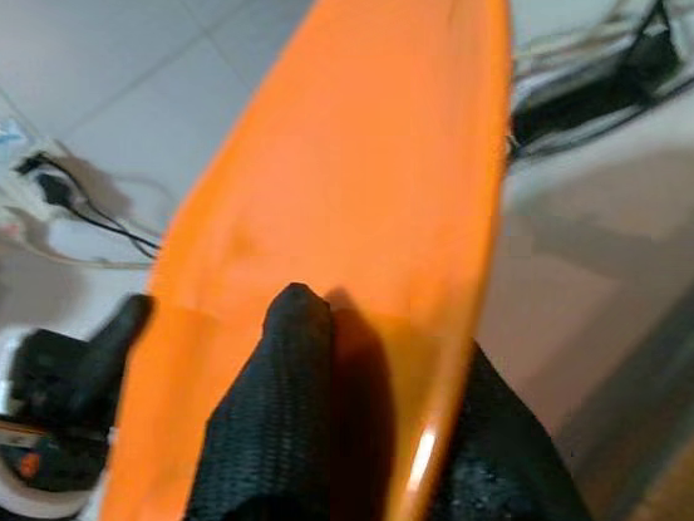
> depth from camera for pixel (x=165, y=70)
roughly 0.774 m
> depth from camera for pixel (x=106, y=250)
roughly 0.746 m
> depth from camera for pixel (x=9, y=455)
roughly 0.243 m
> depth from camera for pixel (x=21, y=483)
roughly 0.241 m
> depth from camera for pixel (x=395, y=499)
roughly 0.061 m
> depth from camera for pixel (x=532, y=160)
roughly 0.448 m
